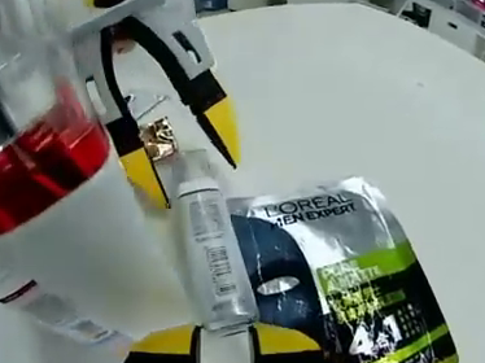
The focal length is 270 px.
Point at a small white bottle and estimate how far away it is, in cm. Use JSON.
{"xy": [218, 278], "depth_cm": 13.1}
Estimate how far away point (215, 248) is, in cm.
14.0
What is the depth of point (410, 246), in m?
0.156
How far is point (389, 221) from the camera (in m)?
0.172
